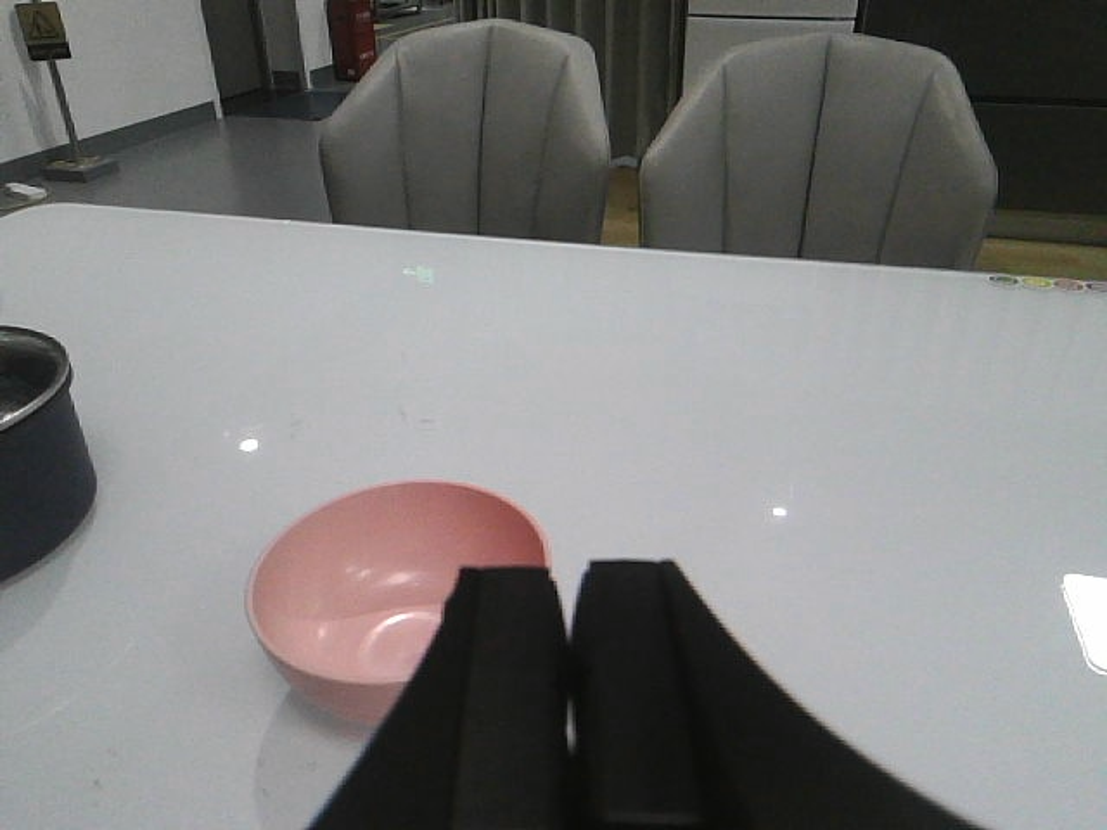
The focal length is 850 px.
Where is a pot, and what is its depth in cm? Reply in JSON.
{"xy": [47, 479], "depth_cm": 45.9}
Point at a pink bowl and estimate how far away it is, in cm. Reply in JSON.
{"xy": [348, 592], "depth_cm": 42.6}
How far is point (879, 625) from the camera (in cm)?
42.8
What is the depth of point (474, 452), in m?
0.568
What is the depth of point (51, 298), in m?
0.811
